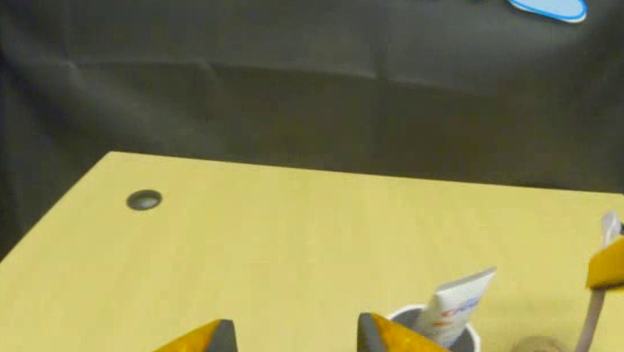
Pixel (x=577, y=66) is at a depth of 22.7 in.
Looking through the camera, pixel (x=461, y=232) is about 21.3 in away.
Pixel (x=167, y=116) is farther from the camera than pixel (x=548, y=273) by 8.9 in.
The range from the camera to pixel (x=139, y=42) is 23.6 in.
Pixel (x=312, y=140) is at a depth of 26.9 in.
